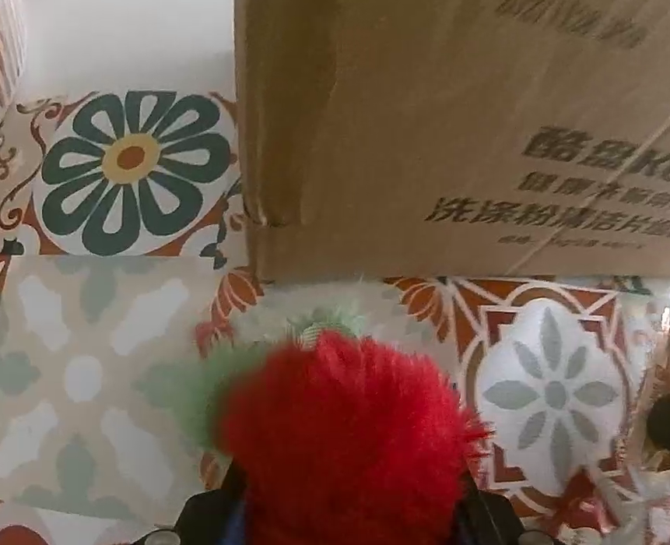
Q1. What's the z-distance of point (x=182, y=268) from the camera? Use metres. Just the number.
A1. 0.180

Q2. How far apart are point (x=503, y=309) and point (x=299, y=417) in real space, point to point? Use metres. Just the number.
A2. 0.126

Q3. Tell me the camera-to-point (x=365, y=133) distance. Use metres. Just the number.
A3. 0.103

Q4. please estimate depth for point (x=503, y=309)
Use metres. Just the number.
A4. 0.190

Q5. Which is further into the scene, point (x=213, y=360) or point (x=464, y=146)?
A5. point (x=213, y=360)

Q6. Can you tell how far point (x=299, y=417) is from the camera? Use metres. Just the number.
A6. 0.091

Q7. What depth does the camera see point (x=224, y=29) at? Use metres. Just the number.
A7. 0.247

